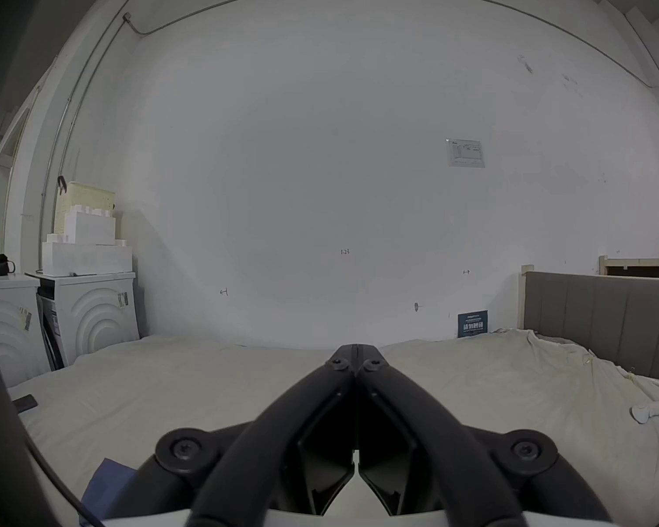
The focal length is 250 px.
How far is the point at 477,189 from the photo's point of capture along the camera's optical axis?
43.90 inches

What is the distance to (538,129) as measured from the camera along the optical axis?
1045 millimetres

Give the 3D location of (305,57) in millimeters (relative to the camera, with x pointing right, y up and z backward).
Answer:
(-184, 1247, -1165)

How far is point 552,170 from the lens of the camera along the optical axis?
104.9 centimetres

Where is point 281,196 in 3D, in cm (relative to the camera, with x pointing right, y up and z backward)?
(-24.7, 33.2, -121.4)

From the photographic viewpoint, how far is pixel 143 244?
1.313 m

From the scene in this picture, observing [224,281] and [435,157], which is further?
[224,281]

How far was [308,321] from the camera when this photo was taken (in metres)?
1.217

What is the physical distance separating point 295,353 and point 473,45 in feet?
7.317

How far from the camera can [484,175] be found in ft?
3.634

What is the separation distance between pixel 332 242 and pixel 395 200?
37.6cm

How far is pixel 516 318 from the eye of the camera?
3.650ft

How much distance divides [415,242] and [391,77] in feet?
3.206

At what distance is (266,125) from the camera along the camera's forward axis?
3.961 ft

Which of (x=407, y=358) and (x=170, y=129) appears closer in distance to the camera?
(x=407, y=358)

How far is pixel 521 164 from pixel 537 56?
119.0 centimetres

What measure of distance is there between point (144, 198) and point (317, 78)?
4.321 ft

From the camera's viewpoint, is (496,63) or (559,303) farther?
(496,63)

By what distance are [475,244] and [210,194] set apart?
1.446m

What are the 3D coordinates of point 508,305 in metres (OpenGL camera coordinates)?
(0.970, -0.257, -1.117)

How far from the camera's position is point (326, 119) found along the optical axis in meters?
1.175
